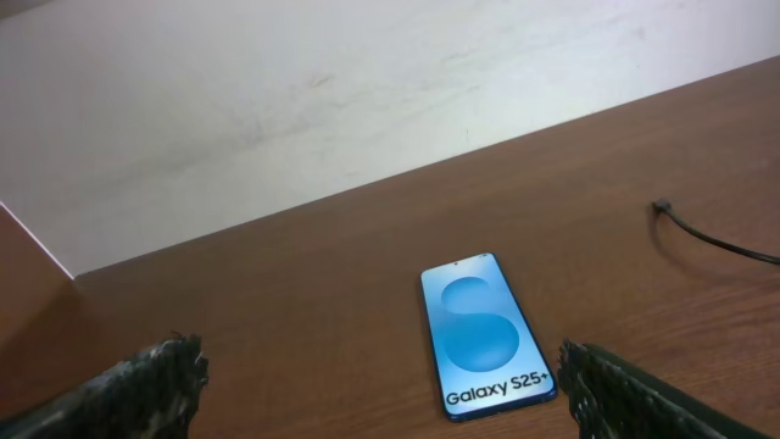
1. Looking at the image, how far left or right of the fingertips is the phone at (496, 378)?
Right 75 millimetres.
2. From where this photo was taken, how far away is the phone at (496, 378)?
About 276 millimetres.
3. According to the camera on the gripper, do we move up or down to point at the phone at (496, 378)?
Down.
